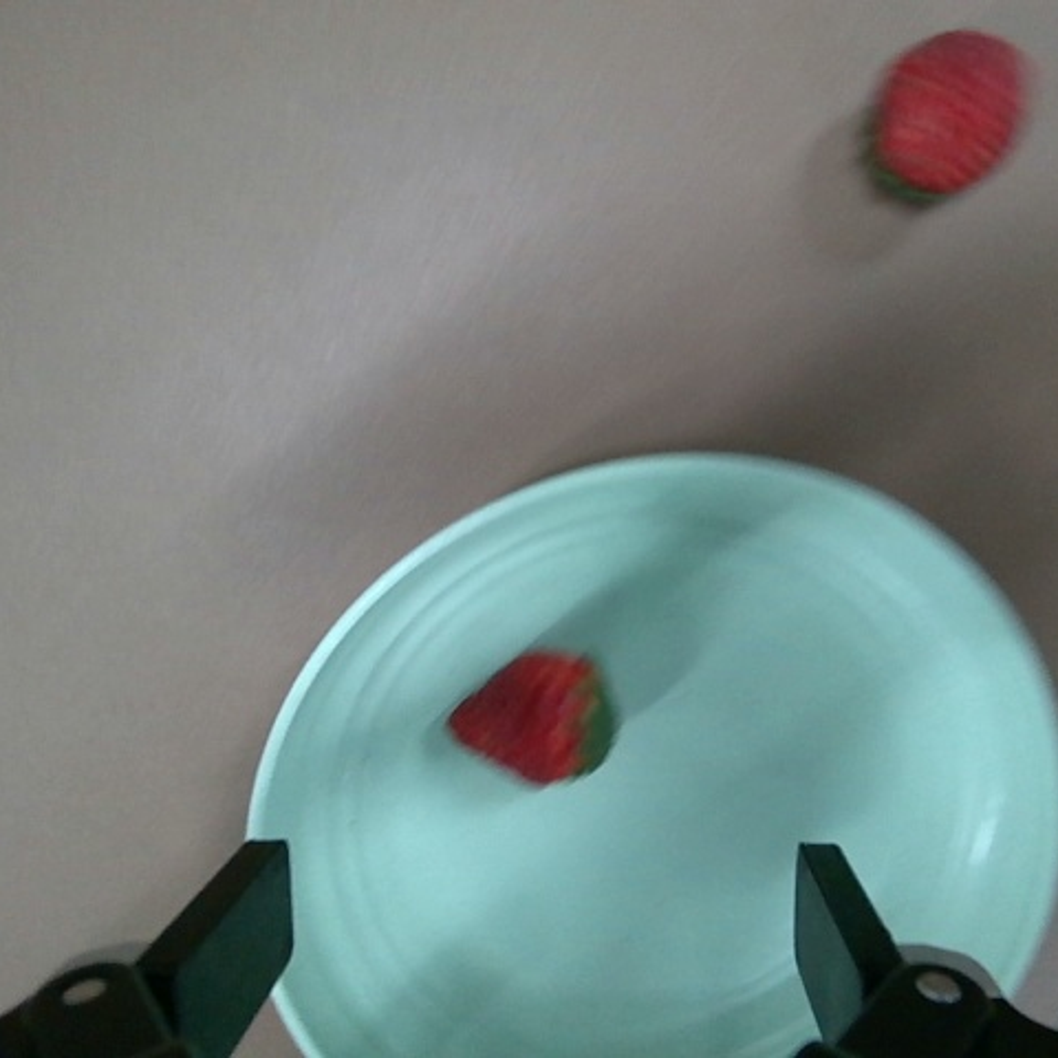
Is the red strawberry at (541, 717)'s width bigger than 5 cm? Nope
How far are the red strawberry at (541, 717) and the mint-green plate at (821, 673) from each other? 7.6 cm
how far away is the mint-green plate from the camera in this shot 21.8 cm
